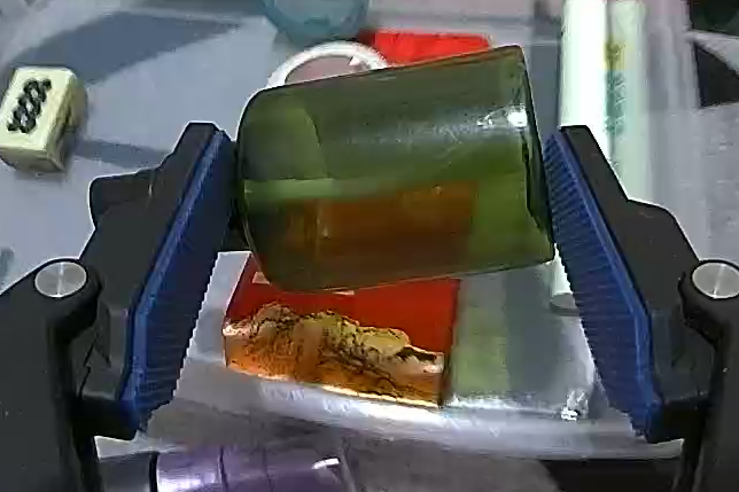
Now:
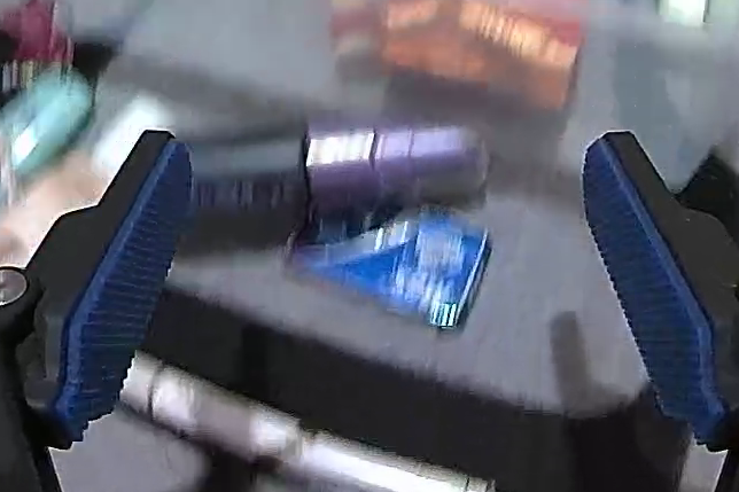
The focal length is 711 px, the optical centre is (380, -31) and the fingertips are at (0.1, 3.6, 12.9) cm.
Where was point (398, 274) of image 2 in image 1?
out of view
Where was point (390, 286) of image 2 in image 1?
out of view
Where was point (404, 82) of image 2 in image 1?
[256, 393]
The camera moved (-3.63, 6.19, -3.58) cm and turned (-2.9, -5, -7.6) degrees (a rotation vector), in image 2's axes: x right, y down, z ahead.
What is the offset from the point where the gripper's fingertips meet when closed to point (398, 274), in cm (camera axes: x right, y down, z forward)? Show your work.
Match in image 1: out of view, so can't triangulate
Depth by eye ≈ 16.6 cm
Right of the camera ≈ 0.5 cm
Down from the camera ≈ 7.6 cm
From the fingertips = (right, down, depth) - fingertips = (0.5, 7.6, 16.6) - (0.1, 3.6, 12.9) = (0.4, 4.0, 3.7) cm
Between the fingers? no
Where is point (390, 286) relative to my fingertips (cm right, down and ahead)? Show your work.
Match in image 1: out of view, so can't triangulate
Depth by eye ≈ 16.4 cm
Right of the camera ≈ 0.3 cm
Down from the camera ≈ 7.9 cm
From the fingertips = (right, down, depth) - fingertips = (0.3, 7.9, 16.4) - (0.1, 3.6, 12.9) = (0.2, 4.3, 3.5) cm
Between the fingers? no
